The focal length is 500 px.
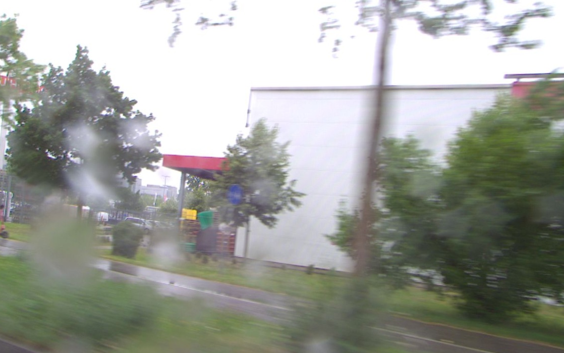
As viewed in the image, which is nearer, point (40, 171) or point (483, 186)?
point (483, 186)

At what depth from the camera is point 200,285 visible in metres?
11.8

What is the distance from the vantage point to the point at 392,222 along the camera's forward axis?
12434 millimetres

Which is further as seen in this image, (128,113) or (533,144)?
(128,113)

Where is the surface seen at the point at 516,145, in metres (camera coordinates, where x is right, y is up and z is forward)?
(4.29, 0.51, 9.91)

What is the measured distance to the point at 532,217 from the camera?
33.3 ft

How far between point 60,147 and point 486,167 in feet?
69.6

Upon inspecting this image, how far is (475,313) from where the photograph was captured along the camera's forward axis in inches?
455

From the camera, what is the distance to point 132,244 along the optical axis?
657 inches

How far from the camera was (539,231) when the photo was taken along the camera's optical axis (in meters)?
10.3

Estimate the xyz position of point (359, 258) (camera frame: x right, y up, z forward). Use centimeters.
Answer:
(82, -85, 539)

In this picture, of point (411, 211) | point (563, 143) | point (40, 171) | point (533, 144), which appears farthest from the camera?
point (40, 171)

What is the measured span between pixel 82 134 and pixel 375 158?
2780 cm

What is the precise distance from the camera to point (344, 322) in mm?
5254

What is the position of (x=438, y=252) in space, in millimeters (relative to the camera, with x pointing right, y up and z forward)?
(3599, -1725, 12002)

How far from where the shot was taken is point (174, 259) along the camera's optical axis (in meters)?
22.5

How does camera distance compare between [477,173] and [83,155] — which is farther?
[83,155]

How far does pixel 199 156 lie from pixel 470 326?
26.6m

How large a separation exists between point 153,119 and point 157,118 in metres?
0.20

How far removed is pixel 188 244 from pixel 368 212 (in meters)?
22.9

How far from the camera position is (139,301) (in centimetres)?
615

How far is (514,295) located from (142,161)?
68.2 ft

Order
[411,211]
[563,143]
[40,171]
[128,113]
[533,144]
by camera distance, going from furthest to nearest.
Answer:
1. [128,113]
2. [40,171]
3. [411,211]
4. [533,144]
5. [563,143]
